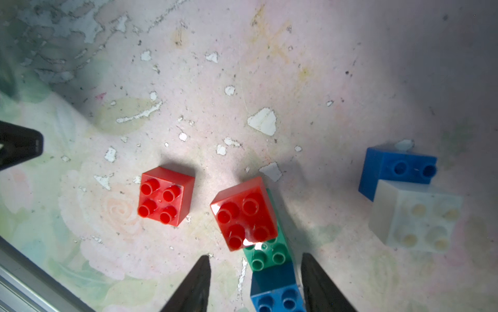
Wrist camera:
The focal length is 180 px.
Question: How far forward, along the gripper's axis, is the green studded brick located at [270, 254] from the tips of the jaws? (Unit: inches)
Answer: 0.9in

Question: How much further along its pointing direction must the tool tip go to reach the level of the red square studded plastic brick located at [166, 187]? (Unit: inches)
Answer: 1.7in

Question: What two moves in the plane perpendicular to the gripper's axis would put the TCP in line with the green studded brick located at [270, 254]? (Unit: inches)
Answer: right by 0.5in, down by 1.0in

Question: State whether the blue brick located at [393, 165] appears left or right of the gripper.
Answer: right

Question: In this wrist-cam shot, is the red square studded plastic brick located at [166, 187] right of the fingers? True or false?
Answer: false

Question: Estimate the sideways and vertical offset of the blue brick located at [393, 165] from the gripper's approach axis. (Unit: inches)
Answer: right by 3.3in, up by 1.5in

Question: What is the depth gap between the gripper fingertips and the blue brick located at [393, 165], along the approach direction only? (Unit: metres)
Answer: 0.031m

